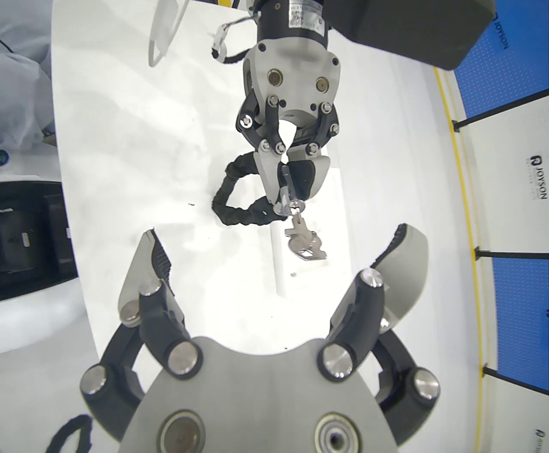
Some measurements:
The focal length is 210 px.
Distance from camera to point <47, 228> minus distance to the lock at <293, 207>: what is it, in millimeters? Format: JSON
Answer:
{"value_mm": 370}
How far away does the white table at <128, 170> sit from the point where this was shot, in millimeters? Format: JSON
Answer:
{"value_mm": 386}
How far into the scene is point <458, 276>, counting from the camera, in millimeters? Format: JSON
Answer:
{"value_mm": 2031}
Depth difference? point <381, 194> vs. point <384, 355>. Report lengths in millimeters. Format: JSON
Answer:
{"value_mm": 1515}
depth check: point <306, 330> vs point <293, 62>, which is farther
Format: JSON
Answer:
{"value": "point <306, 330>"}
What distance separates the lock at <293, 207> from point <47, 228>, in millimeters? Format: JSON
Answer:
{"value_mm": 751}
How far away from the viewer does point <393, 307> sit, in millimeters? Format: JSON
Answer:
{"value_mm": 81}
